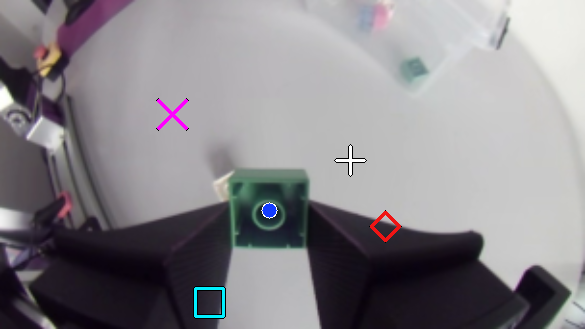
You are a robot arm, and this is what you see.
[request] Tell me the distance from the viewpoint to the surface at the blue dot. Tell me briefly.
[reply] Depth: 10.2 cm.
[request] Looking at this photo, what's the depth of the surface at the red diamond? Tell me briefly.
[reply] 6.5 cm, roughly.
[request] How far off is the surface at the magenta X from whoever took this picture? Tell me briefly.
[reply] It's roughly 31.7 cm from the lens.
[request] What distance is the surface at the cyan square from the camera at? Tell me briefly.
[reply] It's roughly 6.7 cm from the lens.
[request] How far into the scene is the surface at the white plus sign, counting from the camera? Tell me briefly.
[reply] That's 29.9 cm.
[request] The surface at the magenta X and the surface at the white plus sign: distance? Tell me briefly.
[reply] About 25.3 cm, straight-line.
